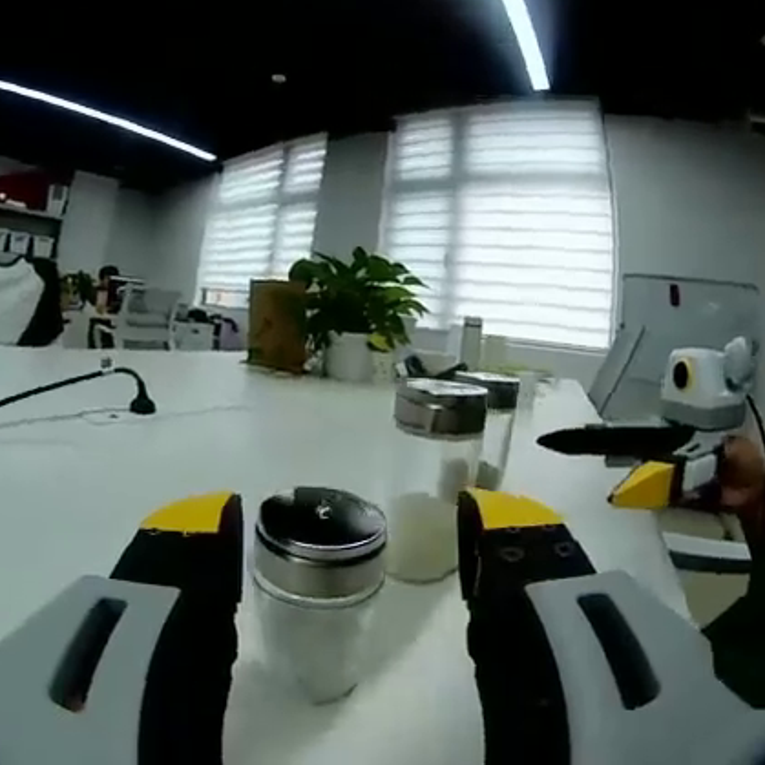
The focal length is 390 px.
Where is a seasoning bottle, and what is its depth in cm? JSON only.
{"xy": [440, 417], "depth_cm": 19.0}
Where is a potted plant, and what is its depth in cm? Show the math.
Position in the image: (360, 302)
Opposite edges: (307, 326), (416, 296)
Size in the image = √((416 − 307)² + (326 − 296)²) = 113 px
Actual size ≈ 30.0 cm
Distance = focal length × actual size ÷ size in the image = 390 × 30.0 ÷ 113 = 103.5 cm
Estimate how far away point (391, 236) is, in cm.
278.2
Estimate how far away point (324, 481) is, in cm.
33.7
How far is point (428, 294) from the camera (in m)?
2.60
